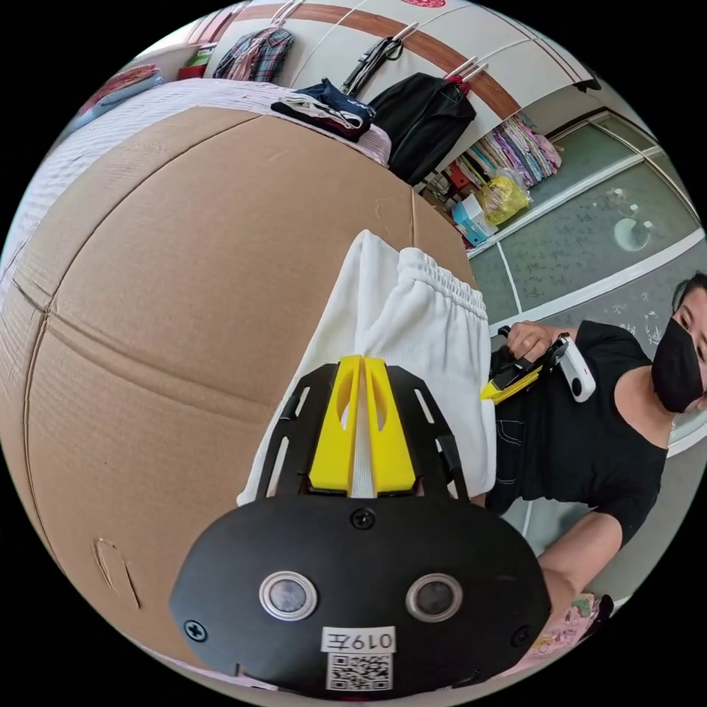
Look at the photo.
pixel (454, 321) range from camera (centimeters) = 34.4
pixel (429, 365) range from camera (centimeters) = 29.1
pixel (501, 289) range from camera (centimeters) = 178.8
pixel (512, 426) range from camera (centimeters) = 47.1
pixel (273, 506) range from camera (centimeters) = 4.8
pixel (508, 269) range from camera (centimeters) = 172.9
